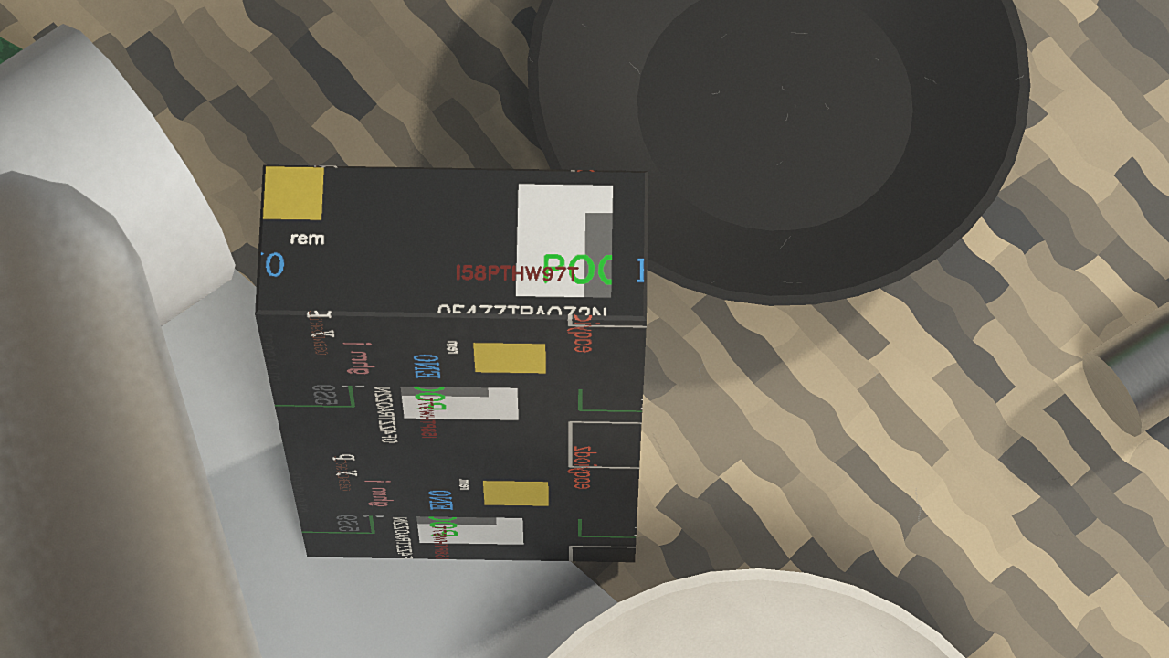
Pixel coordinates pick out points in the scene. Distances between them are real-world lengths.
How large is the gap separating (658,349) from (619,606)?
0.107m

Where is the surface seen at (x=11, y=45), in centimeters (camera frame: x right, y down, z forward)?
(-15.9, -7.9, 102.0)

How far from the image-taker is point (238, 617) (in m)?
0.588

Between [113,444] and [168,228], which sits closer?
[113,444]

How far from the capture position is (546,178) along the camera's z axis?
0.847m

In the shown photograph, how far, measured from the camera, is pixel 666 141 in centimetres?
104.5

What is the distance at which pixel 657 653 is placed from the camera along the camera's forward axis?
37.80 inches

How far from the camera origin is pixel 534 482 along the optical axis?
939mm

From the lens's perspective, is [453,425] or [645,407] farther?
[645,407]

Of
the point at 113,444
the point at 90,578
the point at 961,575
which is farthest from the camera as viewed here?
the point at 961,575

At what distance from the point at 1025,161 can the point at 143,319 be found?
425 millimetres

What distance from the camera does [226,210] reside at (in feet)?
3.415

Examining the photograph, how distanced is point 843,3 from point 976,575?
17.5 cm

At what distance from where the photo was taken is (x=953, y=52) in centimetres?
104.7

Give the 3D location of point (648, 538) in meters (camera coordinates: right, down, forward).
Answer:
(0.018, 0.057, 1.005)

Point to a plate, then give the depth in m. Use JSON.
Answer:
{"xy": [787, 131], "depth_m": 1.046}

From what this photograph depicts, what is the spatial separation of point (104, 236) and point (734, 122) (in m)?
0.369

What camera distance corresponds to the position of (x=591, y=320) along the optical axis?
32.89 inches
